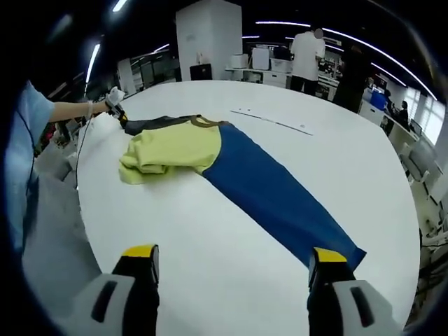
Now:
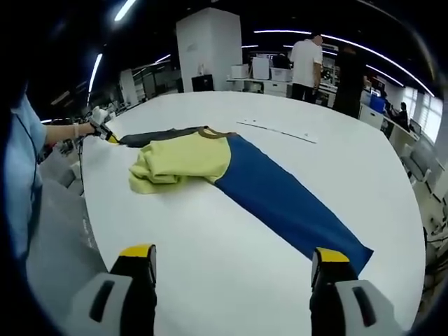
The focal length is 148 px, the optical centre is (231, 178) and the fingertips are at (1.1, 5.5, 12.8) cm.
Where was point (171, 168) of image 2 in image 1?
[159, 158]
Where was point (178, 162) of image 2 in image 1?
[167, 151]
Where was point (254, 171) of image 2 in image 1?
[244, 162]
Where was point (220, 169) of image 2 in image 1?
[209, 158]
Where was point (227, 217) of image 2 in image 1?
[213, 209]
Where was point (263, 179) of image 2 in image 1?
[253, 170]
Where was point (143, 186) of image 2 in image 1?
[132, 176]
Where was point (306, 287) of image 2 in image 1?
[302, 286]
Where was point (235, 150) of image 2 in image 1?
[226, 139]
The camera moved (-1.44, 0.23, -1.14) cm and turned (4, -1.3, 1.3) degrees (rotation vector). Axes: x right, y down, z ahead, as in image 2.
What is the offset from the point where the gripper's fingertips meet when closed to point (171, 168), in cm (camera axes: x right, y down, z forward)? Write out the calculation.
In image 1: (159, 158)
Lens distortion: small
Without the rotation = (159, 158) rotated by (-4, 1.3, -1.3) degrees = (163, 170)
Parallax in x = 163 - 171 = -8 px, too small to triangulate
Depth ≈ 26.0 cm
Right of the camera ≈ -11.2 cm
Down from the camera ≈ -1.9 cm
Offset = (right, down, depth) - fingertips = (-11.2, -1.9, 26.0) - (1.1, 5.5, 12.8) = (-12.3, -7.4, 13.2) cm
Between the fingers? no
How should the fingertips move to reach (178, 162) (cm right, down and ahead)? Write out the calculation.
In image 1: (167, 151)
Lens distortion: small
Without the rotation = (167, 151) rotated by (-4, 1.3, -1.3) degrees = (171, 163)
Parallax in x = 171 - 178 = -7 px, too small to triangulate
Depth ≈ 27.9 cm
Right of the camera ≈ -10.4 cm
Down from the camera ≈ -3.3 cm
Offset = (right, down, depth) - fingertips = (-10.4, -3.3, 27.9) - (1.1, 5.5, 12.8) = (-11.5, -8.8, 15.1) cm
Between the fingers? no
